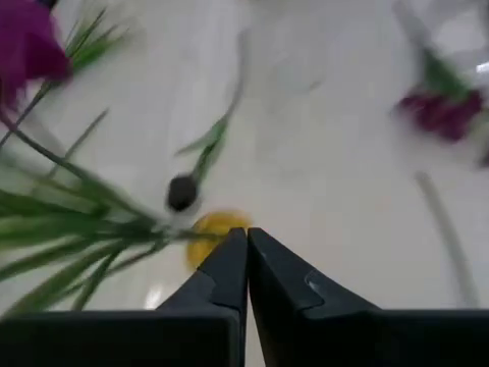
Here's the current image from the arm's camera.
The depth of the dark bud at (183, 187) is 38.8 cm.
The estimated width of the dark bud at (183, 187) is 3.4 cm.
